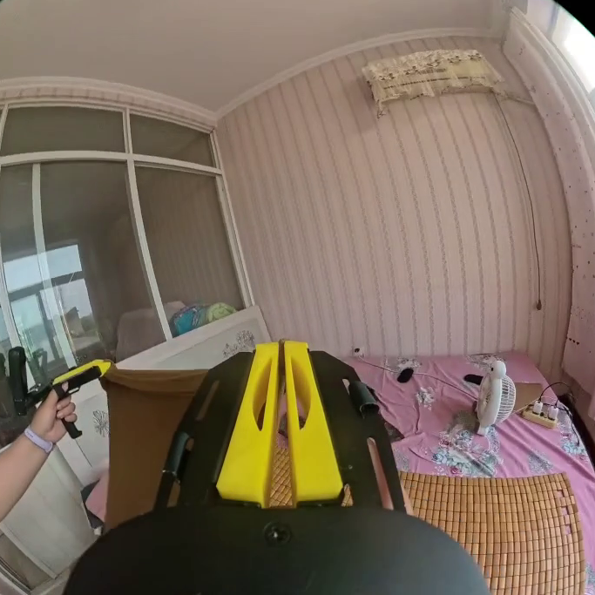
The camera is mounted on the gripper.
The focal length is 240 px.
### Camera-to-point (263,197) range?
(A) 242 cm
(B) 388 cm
A

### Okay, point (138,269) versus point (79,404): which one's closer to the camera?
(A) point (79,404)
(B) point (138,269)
A

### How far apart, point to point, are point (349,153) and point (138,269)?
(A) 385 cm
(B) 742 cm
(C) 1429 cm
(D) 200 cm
D

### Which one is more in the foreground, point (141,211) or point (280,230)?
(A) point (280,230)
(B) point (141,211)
B

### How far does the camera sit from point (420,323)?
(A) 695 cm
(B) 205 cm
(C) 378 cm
B

